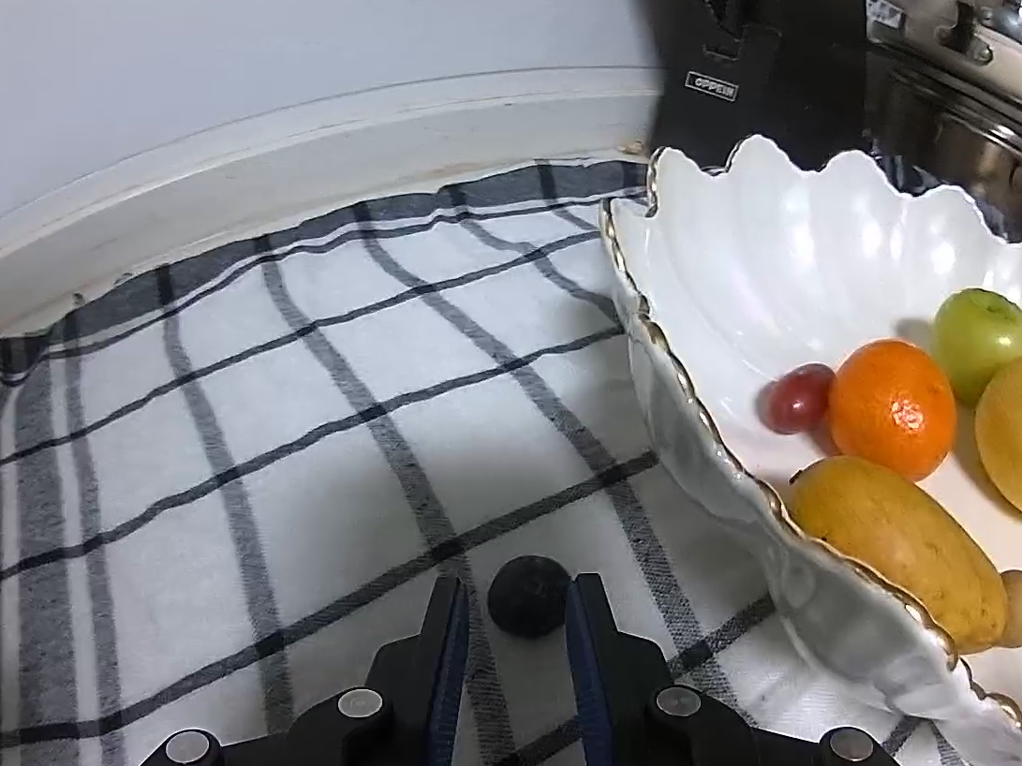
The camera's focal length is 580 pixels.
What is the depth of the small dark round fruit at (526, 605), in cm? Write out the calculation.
True size ≈ 2.1 cm
Opposite edges: (521, 638), (534, 555)
Size in the image = √((534 − 521)² + (638 − 555)²) = 84 px
Depth = focal length × true size ÷ size in the image = 580 × 2.1 ÷ 84 = 14.5 cm
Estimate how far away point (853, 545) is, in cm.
10.0
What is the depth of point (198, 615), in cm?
13.8
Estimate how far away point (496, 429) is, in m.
0.188
